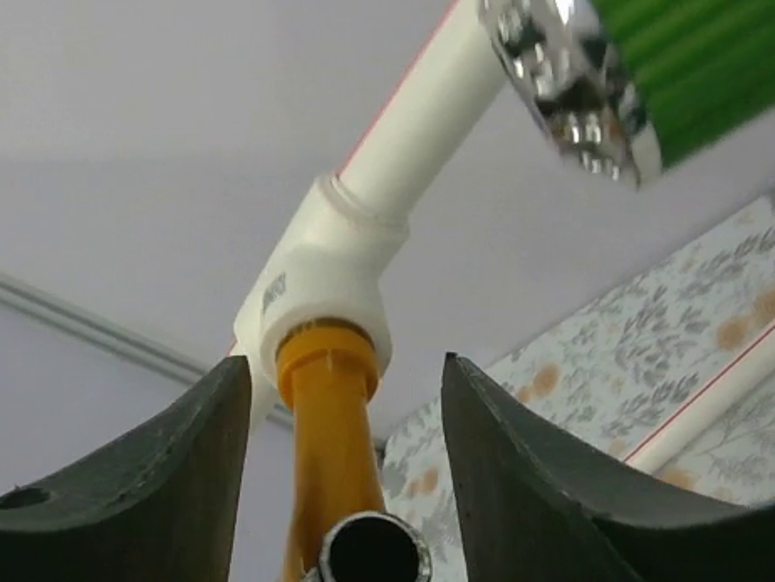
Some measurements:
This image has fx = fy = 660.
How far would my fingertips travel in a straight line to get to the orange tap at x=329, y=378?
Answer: 0.5 inches.
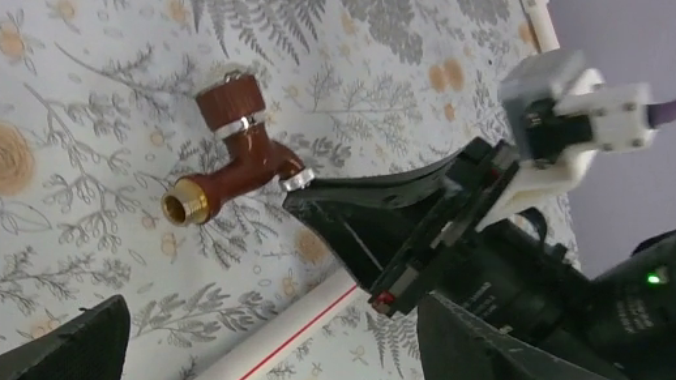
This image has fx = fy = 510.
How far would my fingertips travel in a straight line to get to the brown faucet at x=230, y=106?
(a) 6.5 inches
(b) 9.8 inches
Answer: a
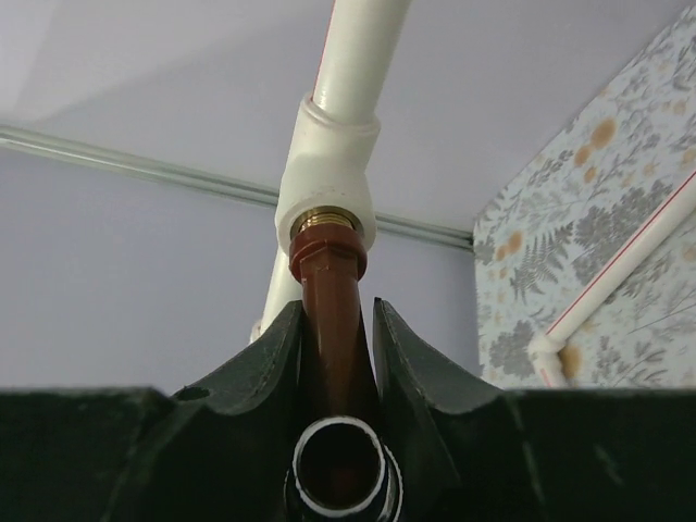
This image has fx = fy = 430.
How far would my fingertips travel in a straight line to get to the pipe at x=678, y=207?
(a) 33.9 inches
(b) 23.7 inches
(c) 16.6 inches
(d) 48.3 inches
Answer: c
